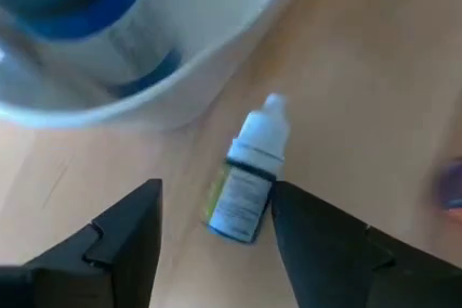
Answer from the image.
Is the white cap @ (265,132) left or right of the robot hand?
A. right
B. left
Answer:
A. right
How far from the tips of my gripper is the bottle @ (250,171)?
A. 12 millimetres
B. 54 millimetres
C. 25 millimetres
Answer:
A. 12 millimetres
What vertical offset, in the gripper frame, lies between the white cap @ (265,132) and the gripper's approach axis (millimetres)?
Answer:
up by 18 millimetres
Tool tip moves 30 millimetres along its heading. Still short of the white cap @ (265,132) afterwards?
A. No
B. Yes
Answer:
A. No
